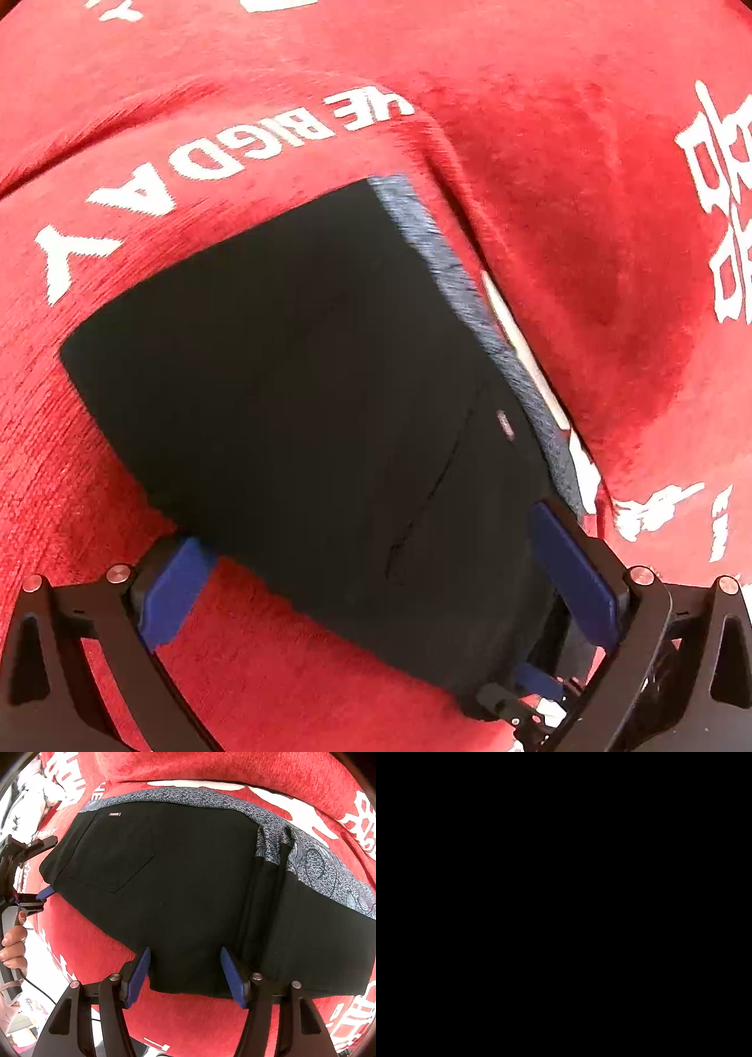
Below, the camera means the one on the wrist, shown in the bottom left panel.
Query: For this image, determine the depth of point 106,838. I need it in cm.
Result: about 15.8 centimetres
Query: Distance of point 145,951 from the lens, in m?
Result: about 0.113 metres
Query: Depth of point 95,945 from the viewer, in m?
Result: about 0.154 metres
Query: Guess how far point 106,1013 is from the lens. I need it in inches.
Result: about 1.8 inches
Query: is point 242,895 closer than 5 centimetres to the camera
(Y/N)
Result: N
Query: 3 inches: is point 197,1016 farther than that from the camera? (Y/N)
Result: Y
